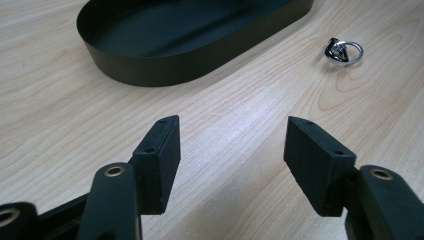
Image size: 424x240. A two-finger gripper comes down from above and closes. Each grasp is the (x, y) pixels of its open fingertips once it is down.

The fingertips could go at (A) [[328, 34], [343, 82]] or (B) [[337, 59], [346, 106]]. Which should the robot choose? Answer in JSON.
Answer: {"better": "A", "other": "finger_hits_object"}

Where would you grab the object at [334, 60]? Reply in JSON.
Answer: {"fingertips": [[339, 36], [342, 79]]}

